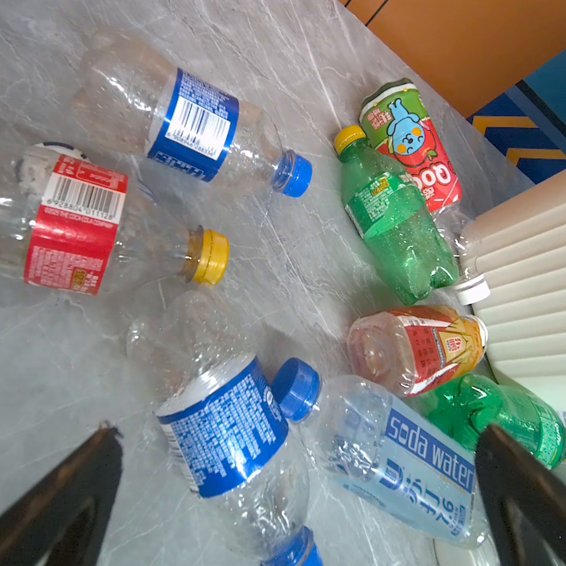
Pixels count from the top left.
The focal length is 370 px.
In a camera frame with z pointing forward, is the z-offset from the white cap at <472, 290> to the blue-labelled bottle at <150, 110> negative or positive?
negative
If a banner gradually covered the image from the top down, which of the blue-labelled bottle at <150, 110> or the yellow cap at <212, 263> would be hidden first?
the blue-labelled bottle
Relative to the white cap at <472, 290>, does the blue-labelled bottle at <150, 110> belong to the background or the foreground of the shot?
the foreground
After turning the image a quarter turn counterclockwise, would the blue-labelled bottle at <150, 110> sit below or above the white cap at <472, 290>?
below
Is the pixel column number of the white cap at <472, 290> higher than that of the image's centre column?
yes
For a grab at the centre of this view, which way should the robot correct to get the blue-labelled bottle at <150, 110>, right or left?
left
